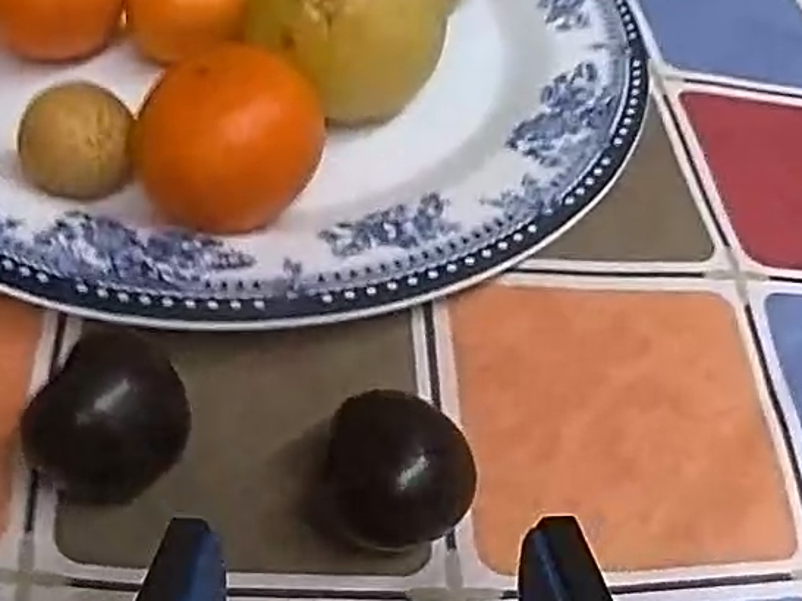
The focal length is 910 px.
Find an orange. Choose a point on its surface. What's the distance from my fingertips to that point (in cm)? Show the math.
Where the fingertips would meet: pixel (378, 550), depth: about 12.9 cm
Orange: pixel (230, 128), depth: about 17.4 cm
Ahead = object depth - fingertip depth = 17.4 - 12.9 = 4.5 cm
Right of the fingertips: about -2.9 cm
Down from the fingertips: about -7.0 cm
Distance = sqrt(ahead^2 + right^2 + down^2) = sqrt(4.5^2 + (-2.9)^2 + (-7.0)^2) = 8.8 cm
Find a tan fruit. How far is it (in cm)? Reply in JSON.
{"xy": [76, 128], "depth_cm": 18.3}
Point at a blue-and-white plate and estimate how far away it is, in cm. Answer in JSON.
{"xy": [524, 120], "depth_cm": 21.7}
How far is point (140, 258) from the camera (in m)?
0.18
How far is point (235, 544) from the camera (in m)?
0.16
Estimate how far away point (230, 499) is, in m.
0.16
